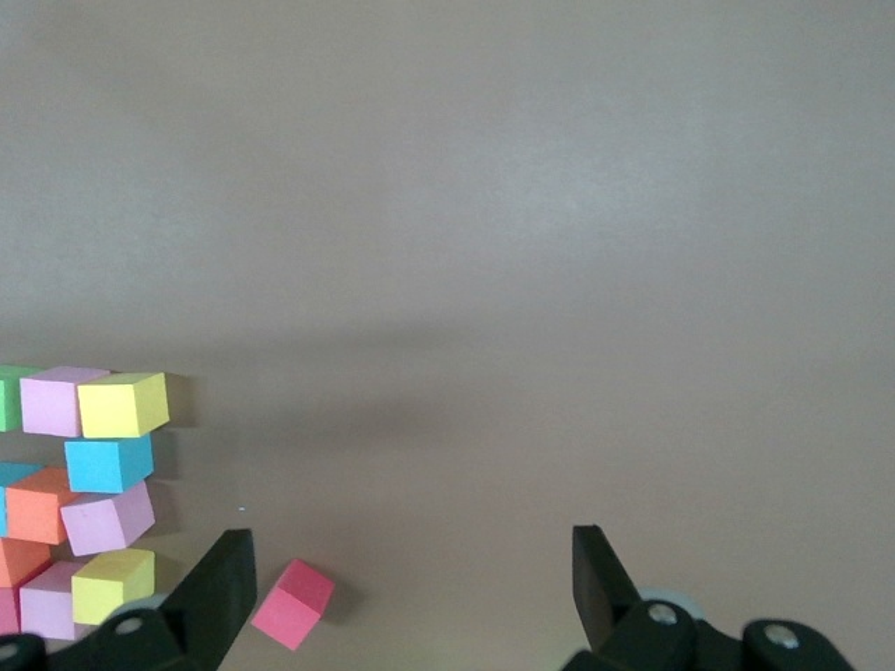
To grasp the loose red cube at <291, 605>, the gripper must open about 6.5 centimetres.
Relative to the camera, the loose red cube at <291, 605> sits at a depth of 60.6 centimetres.
